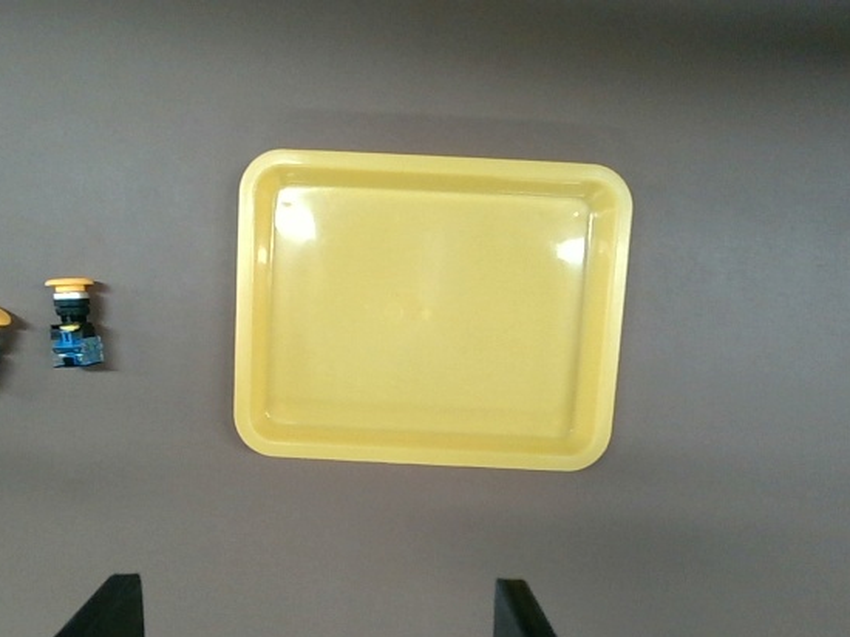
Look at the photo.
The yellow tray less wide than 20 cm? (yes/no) no
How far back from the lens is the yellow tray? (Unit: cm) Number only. 54.2
